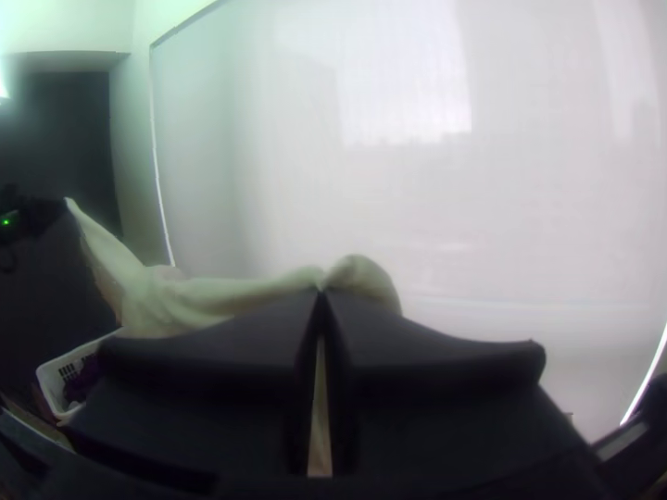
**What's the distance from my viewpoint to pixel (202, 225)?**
114.8 centimetres

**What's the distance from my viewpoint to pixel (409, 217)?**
75.2 centimetres

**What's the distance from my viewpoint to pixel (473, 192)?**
65.9 centimetres

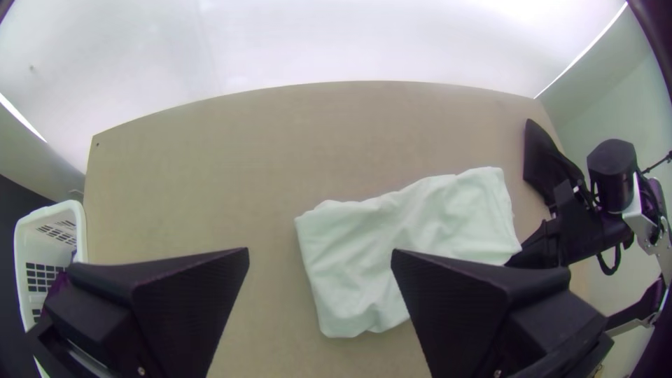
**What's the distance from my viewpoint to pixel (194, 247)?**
28.4 centimetres

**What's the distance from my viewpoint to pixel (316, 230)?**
27.5 centimetres

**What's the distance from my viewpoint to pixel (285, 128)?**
34.9 centimetres

